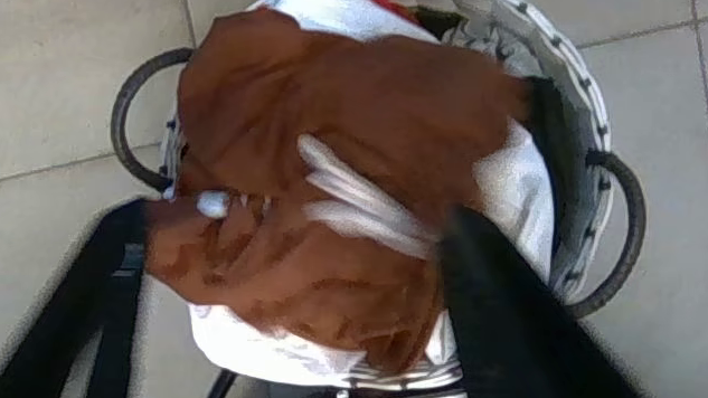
Report the depth value at the surface at 40,180. A rough figure will do.
Answer:
100 cm
I want the one farther from the camera, the rust-brown garment at 340,178 or the laundry basket at 570,82.
Answer:
The laundry basket
depth of the surface at 389,134
A rough figure will do.
Answer:
51 cm
Along the viewing direction, how far away is the surface at 341,209? A rough figure will do.
Answer:
53 cm
